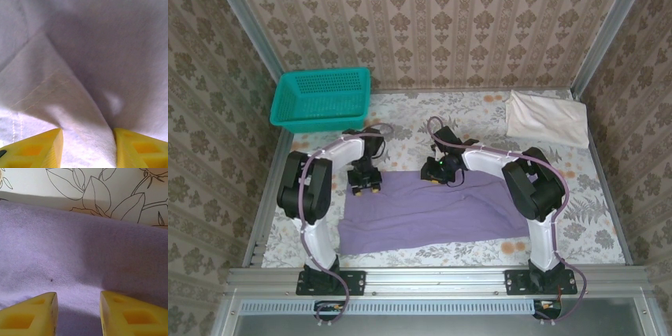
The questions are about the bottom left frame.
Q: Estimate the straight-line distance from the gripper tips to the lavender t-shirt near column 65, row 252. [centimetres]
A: 2.5 cm
